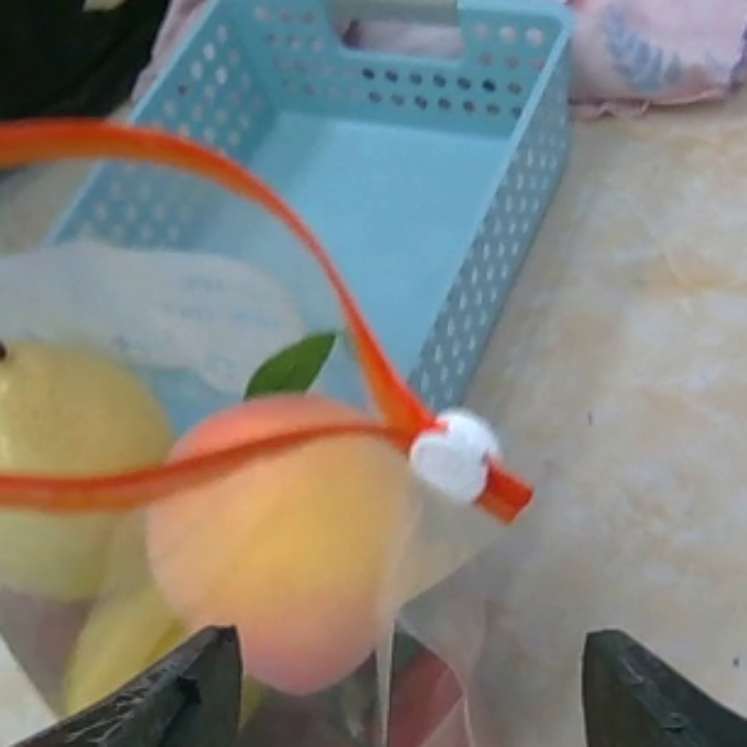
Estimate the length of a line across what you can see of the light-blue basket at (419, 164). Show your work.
Actual size ~ 16.5 cm
Edges: (309, 228), (526, 1)
Size in the image = sqrt((526 - 309)**2 + (228 - 1)**2) = 314 px
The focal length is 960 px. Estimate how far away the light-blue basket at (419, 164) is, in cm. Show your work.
Distance = focal length * actual size / size in the image = 960 * 16.5 / 314 = 50.4 cm
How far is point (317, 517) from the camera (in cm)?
24.0
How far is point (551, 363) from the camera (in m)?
0.469
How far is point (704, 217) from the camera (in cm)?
49.0
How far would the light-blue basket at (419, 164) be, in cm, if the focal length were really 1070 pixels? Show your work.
Distance = focal length * actual size / size in the image = 1070 * 16.5 / 314 = 56.2 cm
